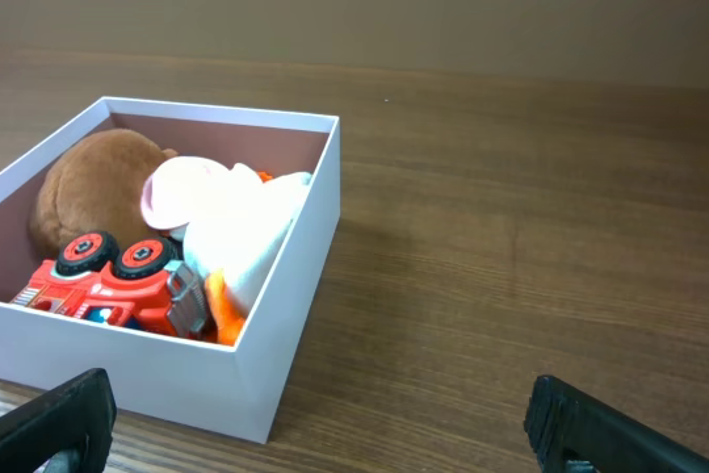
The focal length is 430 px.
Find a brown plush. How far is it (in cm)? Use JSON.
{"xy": [88, 197], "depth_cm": 26.4}
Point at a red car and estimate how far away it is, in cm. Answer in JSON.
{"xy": [135, 289], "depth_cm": 21.8}
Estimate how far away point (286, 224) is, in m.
0.25
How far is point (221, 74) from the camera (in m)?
0.58
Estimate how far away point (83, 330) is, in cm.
17.6
